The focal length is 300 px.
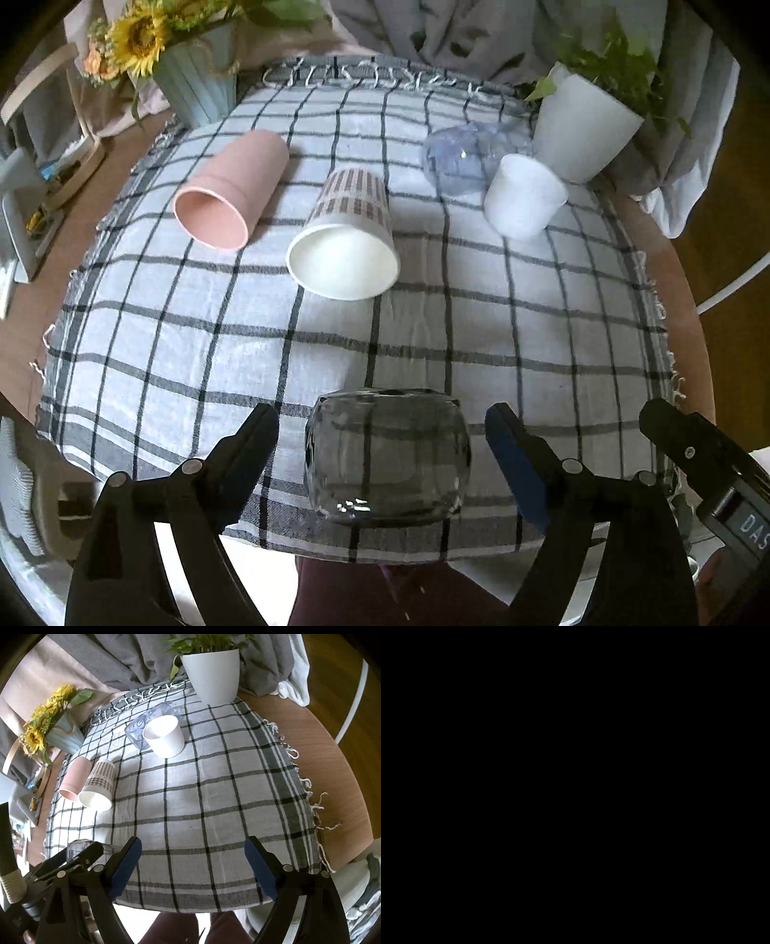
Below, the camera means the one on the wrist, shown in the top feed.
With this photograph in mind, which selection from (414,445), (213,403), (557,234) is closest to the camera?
(414,445)

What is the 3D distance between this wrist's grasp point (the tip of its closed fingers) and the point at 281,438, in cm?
9.0

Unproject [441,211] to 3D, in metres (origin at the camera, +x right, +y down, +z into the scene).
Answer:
(0.058, -0.111, 0.265)

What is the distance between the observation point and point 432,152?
0.797 feet

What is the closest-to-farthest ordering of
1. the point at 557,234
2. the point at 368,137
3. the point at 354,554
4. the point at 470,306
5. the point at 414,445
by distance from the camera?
1. the point at 414,445
2. the point at 354,554
3. the point at 470,306
4. the point at 557,234
5. the point at 368,137

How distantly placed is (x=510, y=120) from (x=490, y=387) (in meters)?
0.445

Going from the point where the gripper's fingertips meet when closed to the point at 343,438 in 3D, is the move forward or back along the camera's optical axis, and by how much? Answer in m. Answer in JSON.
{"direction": "back", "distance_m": 0.035}

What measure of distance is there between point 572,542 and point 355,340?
182 millimetres

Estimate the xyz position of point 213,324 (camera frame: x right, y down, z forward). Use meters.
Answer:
(-0.130, -0.001, 0.203)

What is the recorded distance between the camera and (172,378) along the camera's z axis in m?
0.184

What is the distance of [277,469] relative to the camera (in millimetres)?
169

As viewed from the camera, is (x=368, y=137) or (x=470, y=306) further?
(x=368, y=137)

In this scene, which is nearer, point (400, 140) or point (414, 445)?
point (414, 445)

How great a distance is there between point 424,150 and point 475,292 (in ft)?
0.493

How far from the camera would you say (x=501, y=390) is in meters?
0.203

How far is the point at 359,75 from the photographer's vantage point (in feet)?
1.164

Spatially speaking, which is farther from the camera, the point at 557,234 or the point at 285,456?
the point at 557,234

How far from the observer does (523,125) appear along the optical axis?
0.368 m

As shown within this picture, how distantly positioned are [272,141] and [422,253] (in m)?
0.175

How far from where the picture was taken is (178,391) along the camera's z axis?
0.593 feet

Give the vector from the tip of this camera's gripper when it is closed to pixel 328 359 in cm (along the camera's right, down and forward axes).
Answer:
(-3.7, -1.2, 7.1)

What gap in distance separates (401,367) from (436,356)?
2.7 centimetres

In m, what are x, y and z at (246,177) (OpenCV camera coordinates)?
(-0.106, -0.117, 0.193)

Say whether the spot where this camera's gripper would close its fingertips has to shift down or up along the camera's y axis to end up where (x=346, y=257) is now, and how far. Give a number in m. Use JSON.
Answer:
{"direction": "up", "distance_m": 0.080}

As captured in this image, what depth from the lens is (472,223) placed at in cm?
26.3

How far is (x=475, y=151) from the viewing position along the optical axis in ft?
0.747

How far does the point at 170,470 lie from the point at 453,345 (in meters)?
0.234
